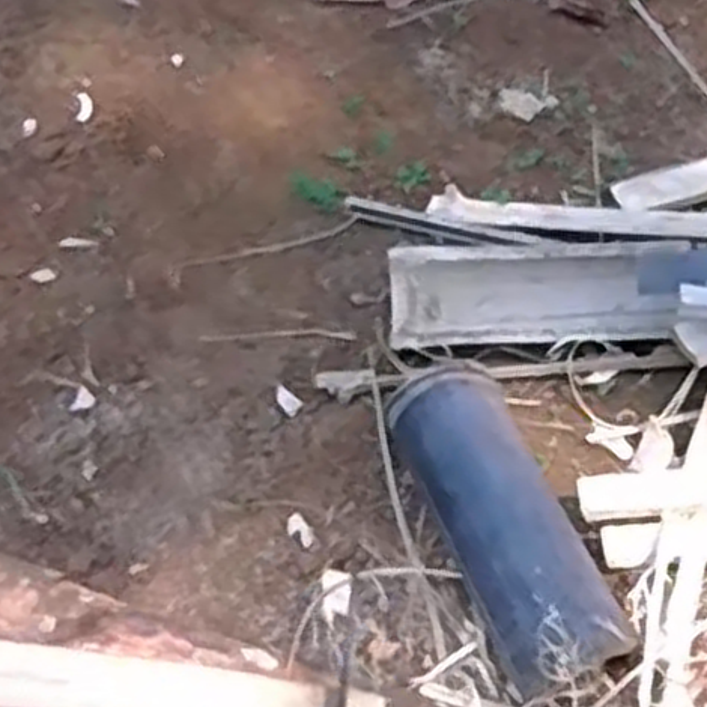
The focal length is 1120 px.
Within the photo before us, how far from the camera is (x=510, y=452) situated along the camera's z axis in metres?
0.803

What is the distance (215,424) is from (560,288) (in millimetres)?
297

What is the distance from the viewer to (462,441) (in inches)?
31.36

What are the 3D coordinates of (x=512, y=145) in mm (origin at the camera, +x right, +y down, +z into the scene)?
(148, -192, 1025)

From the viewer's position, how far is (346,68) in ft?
3.622

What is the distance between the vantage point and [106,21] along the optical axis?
1.163 metres

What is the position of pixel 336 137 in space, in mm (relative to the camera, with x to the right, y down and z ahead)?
(-15, -204, 1065)

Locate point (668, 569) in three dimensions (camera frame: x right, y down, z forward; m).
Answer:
(0.219, 0.150, 0.756)

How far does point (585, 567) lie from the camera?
755 mm

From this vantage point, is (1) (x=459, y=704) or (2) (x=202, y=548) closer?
(1) (x=459, y=704)

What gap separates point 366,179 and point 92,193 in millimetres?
250

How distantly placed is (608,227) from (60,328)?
470 millimetres

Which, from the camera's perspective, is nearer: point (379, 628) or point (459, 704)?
point (459, 704)

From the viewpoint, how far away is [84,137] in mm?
1086

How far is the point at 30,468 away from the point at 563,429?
1.362 feet

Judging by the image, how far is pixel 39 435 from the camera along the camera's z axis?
90.6 centimetres

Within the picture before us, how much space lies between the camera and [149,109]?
1103 millimetres

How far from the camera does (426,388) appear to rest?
83.0 cm

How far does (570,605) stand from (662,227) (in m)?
0.356

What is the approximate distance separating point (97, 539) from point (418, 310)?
30.4 centimetres
